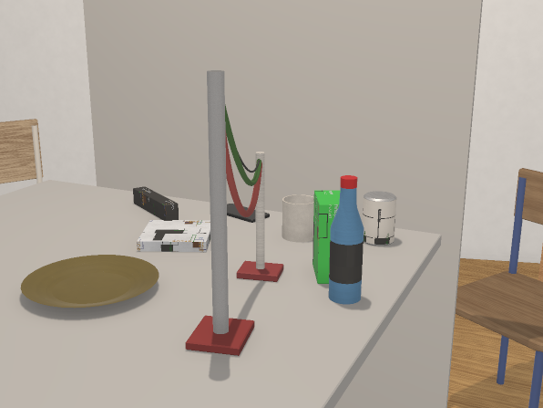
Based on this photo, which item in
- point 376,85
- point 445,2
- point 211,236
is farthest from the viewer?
point 376,85

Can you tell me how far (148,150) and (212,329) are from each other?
1193 millimetres

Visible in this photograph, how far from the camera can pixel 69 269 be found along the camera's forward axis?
1.369m

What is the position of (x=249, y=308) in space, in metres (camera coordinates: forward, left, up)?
(1.223, 0.040, -0.189)

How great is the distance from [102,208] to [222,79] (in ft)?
3.037

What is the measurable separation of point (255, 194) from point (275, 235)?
13.21 inches

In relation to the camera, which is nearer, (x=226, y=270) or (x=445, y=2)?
(x=226, y=270)

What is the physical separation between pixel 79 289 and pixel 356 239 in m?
0.533

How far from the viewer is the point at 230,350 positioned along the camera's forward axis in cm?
106.0

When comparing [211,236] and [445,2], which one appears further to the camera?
[445,2]

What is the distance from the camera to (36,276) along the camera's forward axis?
1318 millimetres

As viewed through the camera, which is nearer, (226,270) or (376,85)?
(226,270)

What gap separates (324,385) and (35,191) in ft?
4.225

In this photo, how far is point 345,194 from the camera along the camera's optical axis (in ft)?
3.941

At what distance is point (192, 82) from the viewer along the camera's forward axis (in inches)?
81.34

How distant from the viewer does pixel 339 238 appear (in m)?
1.212

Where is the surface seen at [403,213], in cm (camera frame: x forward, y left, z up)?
(189.2, -36.5, -2.5)

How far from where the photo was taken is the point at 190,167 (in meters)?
2.149

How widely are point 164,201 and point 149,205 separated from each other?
0.207 ft

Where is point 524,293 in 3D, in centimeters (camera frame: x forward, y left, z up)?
(234.3, -86.5, -30.6)

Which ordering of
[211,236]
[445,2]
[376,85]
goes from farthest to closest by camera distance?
[376,85], [445,2], [211,236]

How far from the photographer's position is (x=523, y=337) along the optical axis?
6.712ft

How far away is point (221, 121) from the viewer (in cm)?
100.2
